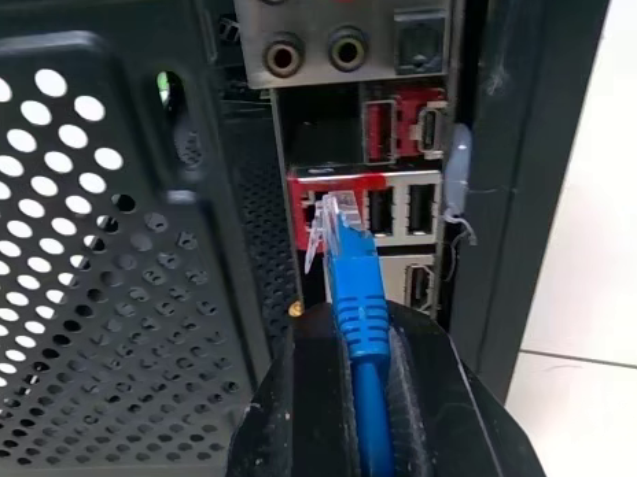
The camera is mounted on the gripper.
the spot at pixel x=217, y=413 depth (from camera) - 17.2 cm.
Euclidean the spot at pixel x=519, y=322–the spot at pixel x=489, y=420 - 8.8 cm.
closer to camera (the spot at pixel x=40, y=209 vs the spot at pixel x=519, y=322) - The spot at pixel x=40, y=209.
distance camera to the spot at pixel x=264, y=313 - 14.5 cm.
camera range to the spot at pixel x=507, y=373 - 15.7 cm.
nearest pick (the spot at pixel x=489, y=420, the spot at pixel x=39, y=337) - The spot at pixel x=489, y=420.
